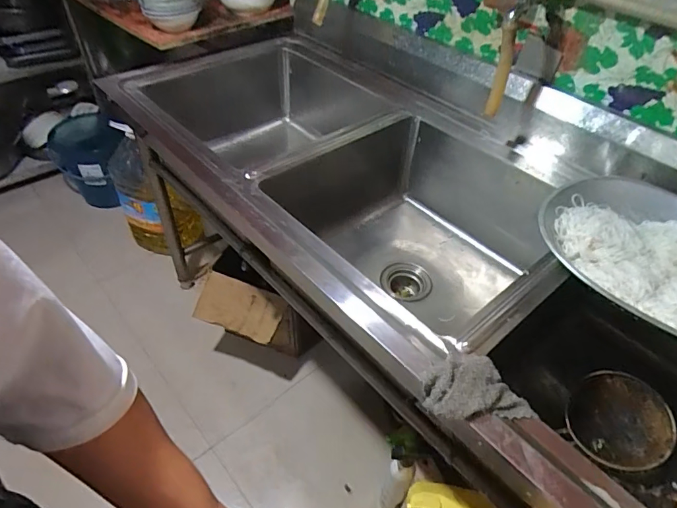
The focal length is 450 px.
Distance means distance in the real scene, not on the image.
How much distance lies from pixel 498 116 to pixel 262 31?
2.514ft

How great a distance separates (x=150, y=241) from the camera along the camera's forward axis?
5.788 feet

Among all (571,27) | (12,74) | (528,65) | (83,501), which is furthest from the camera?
(12,74)

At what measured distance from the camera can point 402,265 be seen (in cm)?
103.9

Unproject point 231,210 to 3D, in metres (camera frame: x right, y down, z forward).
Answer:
(-0.186, -0.077, 0.791)

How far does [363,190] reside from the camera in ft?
3.417

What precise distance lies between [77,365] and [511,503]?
607 mm

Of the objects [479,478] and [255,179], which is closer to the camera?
[479,478]

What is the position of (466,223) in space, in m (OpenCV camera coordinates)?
(0.309, -0.074, 1.087)

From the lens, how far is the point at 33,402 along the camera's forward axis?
323 millimetres

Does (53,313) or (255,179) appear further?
(255,179)

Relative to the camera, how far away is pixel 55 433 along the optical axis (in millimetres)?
335

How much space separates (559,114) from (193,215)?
4.304 ft

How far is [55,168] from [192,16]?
3.553 ft

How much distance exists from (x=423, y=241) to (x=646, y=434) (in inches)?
22.57

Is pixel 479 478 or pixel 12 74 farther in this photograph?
pixel 12 74

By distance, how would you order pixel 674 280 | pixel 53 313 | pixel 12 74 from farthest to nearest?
pixel 12 74 → pixel 674 280 → pixel 53 313

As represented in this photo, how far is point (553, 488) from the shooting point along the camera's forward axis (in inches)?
18.83

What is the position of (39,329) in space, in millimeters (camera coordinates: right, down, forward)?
(-205, 52, 310)

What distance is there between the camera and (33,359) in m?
0.315

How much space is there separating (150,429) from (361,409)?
1.056 metres

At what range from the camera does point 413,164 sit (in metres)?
1.079

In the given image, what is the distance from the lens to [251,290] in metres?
1.275
